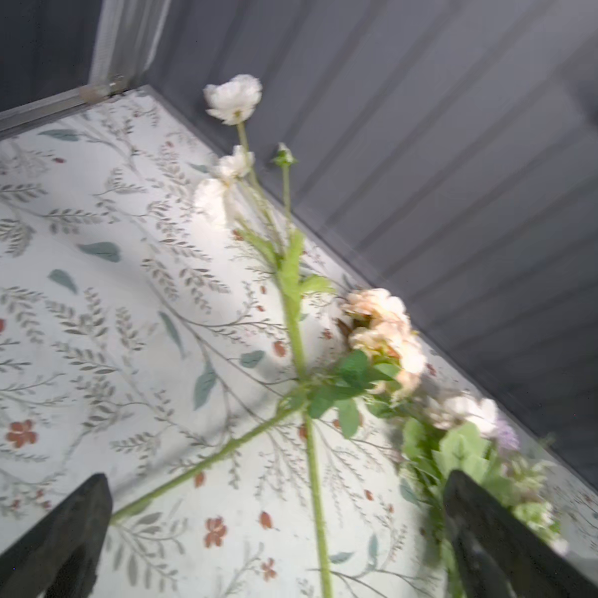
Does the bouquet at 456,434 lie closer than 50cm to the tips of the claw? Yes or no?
yes

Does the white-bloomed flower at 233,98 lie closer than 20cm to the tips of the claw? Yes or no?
no

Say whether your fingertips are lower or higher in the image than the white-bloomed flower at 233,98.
lower

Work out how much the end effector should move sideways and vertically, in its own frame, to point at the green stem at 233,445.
left 3.1cm and down 11.5cm

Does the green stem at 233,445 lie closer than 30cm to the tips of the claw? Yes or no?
yes

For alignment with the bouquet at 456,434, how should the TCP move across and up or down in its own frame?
right 15.6cm and down 14.0cm

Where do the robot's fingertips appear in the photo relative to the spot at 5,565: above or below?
above

